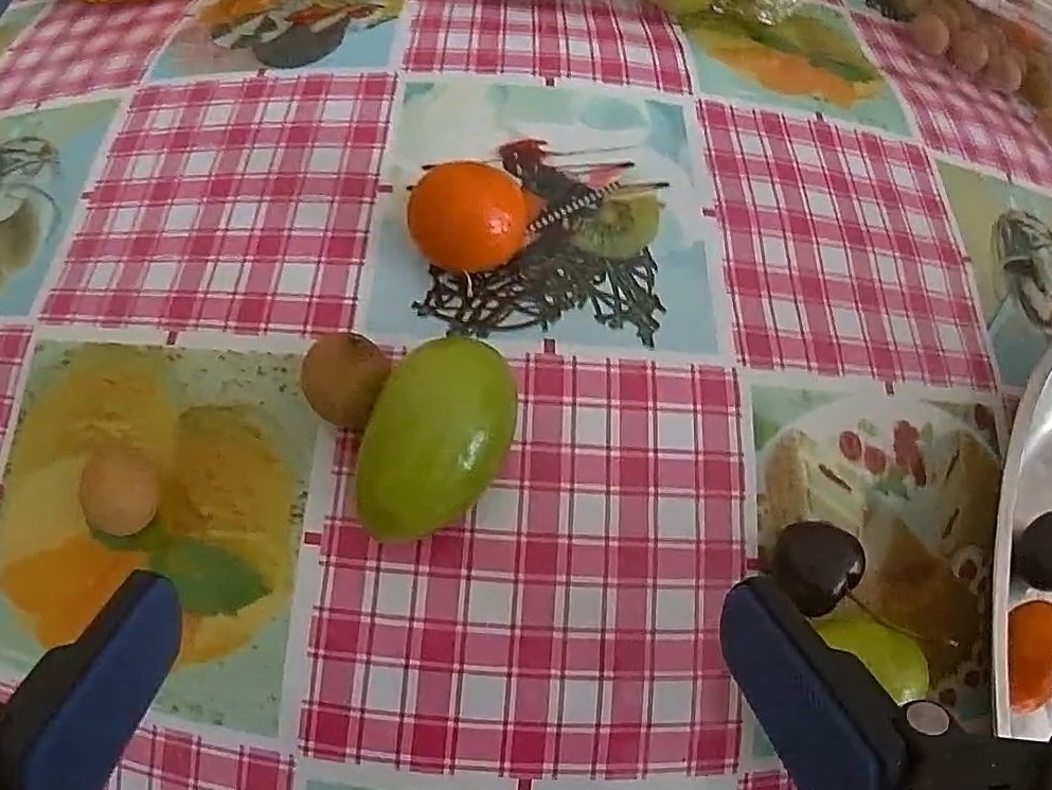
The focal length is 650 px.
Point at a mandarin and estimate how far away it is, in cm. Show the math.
Location: (469, 212)
Edges: (408, 217), (528, 217)
Apparent size = 528 - 408 = 120 px
Physical size: about 3.6 cm
Depth = focal length * physical size / apparent size = 650 * 3.6 / 120 = 19.5 cm
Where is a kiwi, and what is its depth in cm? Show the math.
Location: (345, 376)
Edges: (322, 418), (360, 335)
Apparent size = sqrt((360 - 322)^2 + (418 - 335)^2) = 91 px
Physical size: about 2.5 cm
Depth = focal length * physical size / apparent size = 650 * 2.5 / 91 = 17.9 cm
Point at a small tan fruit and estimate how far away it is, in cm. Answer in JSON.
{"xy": [120, 491], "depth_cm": 16.4}
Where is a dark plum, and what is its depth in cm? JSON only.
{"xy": [819, 567], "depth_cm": 14.9}
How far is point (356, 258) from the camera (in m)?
0.21
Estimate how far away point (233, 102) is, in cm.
24.7
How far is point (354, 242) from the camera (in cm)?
21.7
